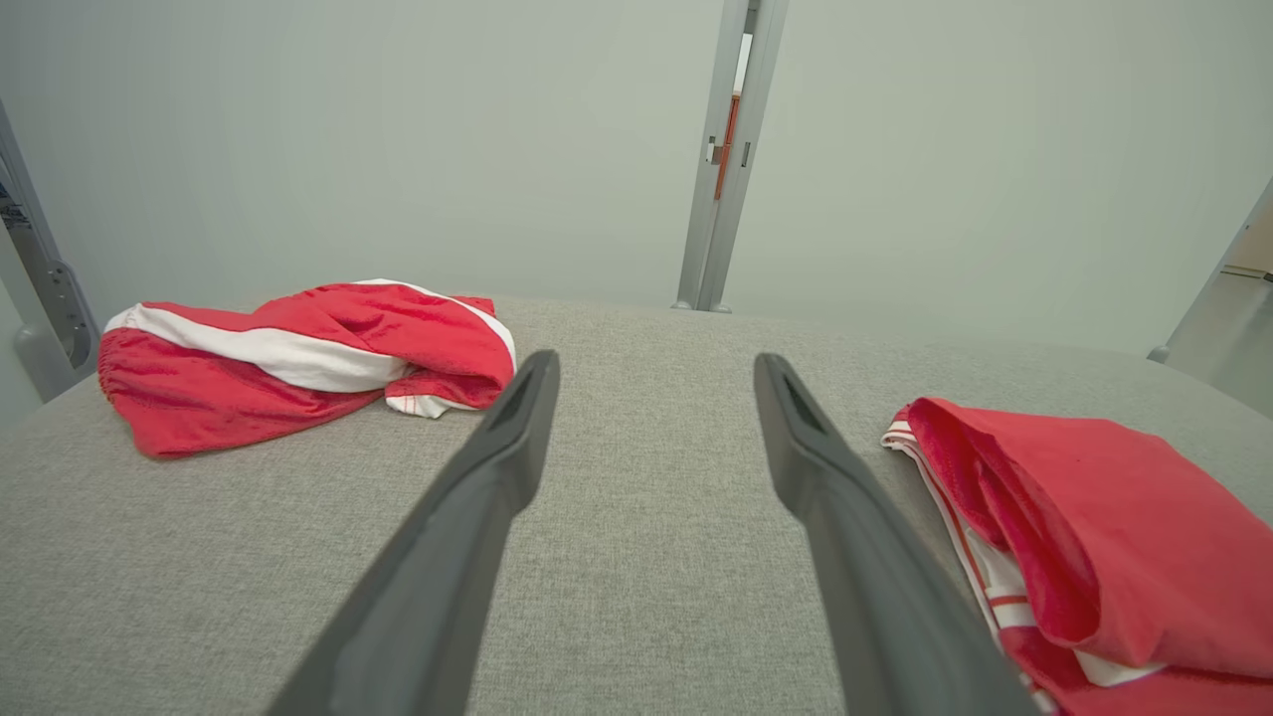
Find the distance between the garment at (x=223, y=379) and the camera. Approximately 10 inches.
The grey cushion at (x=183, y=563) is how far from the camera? Approximately 8 inches.
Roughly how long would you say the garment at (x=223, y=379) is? Approximately 9 inches.
